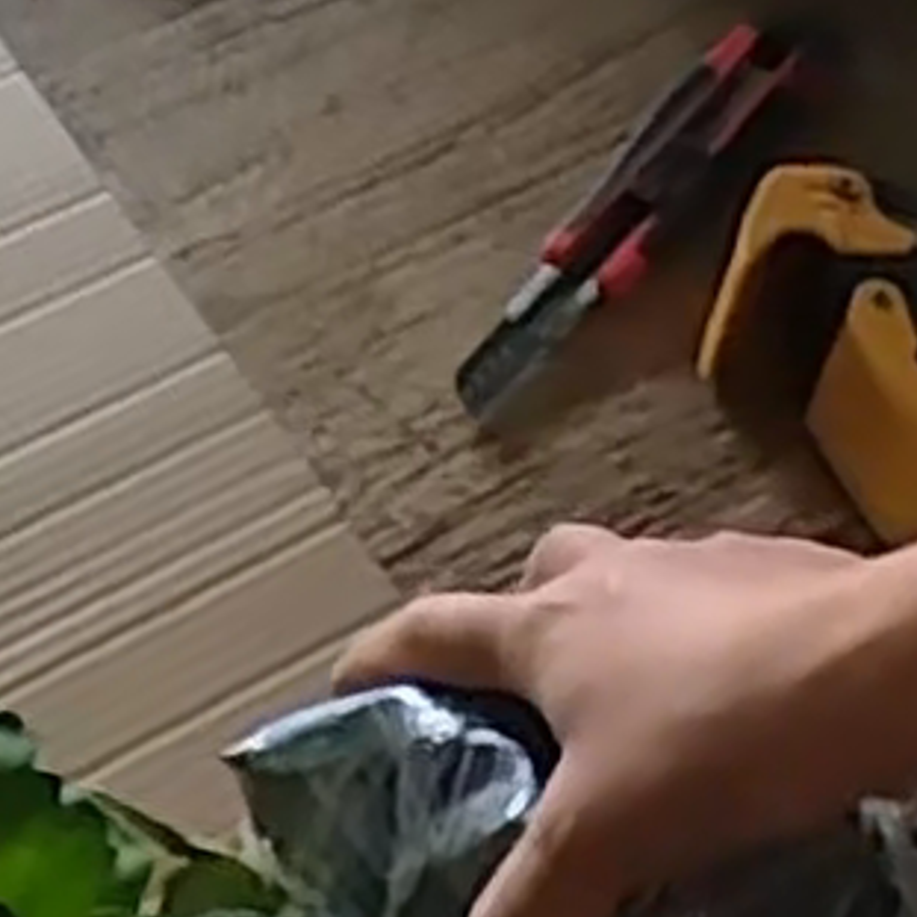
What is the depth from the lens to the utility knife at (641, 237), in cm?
67.1
